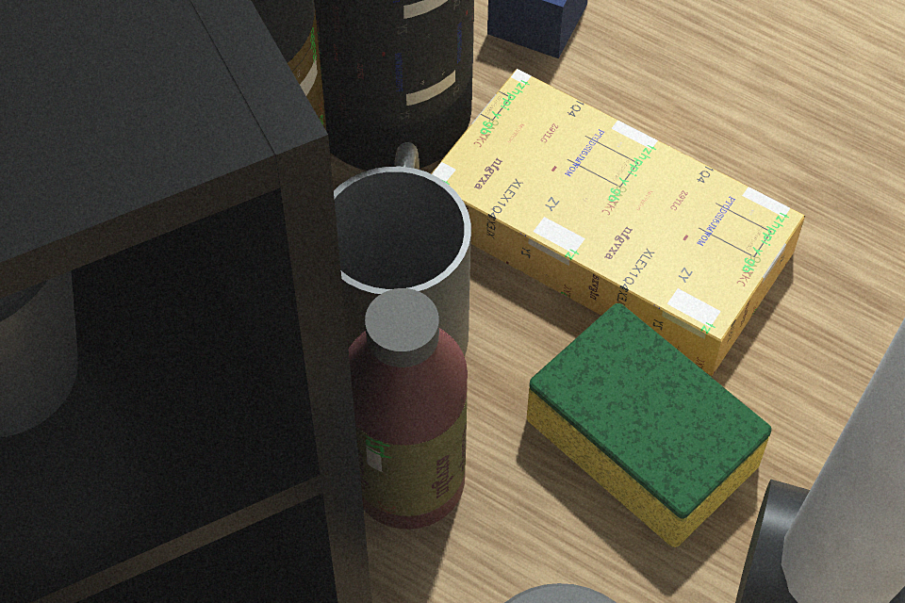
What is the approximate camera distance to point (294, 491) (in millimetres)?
613

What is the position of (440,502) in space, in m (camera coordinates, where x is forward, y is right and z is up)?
(0.809, -0.005, -0.093)

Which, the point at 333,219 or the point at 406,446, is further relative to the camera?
the point at 406,446

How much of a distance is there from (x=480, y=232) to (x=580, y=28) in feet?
0.523

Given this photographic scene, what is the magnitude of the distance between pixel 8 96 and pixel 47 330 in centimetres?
13.0

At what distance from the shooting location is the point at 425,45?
33.35 inches

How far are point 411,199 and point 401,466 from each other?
13.7 cm

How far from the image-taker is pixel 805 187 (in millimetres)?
926

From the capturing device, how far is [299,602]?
0.788 m

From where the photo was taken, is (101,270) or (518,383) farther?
(518,383)

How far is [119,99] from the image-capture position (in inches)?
18.13

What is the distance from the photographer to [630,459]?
2.620 feet

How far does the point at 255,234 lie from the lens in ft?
1.748

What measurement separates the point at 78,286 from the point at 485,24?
395 millimetres

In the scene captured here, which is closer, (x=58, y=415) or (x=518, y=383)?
(x=58, y=415)

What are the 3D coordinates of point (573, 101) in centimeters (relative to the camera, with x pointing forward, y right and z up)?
(91.1, 6.3, 10.4)

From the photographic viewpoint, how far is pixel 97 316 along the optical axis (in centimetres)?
64.6
